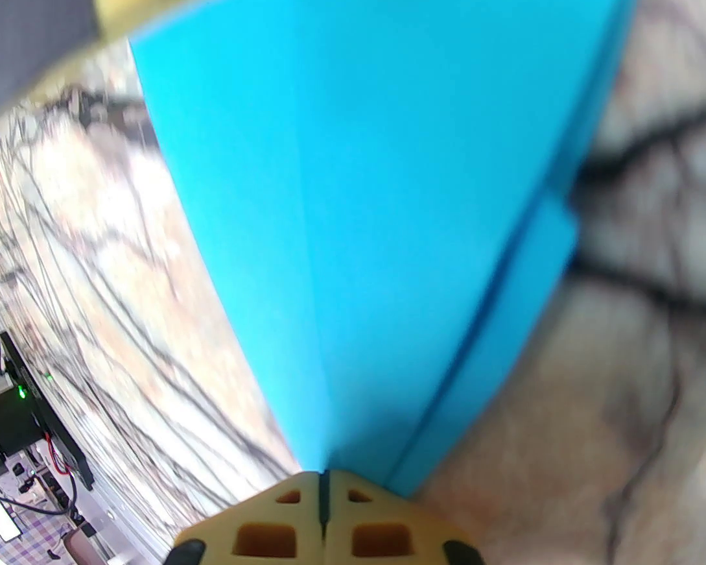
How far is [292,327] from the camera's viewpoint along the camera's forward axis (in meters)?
0.08

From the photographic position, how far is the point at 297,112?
6.3 cm

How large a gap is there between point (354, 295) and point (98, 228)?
95 millimetres

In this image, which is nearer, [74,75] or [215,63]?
[215,63]

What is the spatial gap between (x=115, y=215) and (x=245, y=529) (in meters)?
0.09

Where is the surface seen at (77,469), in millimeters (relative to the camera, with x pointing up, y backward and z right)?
(-168, -295, -238)

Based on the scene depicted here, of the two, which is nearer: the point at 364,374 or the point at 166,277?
the point at 364,374

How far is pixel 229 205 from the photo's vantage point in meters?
0.08

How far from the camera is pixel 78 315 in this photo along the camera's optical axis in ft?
0.51

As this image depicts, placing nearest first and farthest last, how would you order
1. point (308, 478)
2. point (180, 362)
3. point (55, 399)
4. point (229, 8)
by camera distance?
point (229, 8) → point (308, 478) → point (180, 362) → point (55, 399)

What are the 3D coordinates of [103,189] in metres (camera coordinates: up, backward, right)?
(0.026, -0.108, -0.071)

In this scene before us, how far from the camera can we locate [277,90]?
6.3 cm

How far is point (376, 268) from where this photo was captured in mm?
64

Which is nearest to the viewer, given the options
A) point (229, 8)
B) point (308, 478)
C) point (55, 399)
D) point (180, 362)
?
point (229, 8)

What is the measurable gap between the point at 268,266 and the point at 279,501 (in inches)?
1.77

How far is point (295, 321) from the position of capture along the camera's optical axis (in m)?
0.08

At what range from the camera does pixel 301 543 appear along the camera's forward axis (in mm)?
62

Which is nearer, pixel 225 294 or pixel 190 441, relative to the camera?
pixel 225 294

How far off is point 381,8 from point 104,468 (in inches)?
12.42

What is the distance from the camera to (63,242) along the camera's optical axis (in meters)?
0.14

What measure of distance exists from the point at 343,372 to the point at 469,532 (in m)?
0.04

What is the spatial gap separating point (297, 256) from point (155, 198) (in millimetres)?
45

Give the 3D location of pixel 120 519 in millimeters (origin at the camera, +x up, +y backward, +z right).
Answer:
(-215, -301, -204)
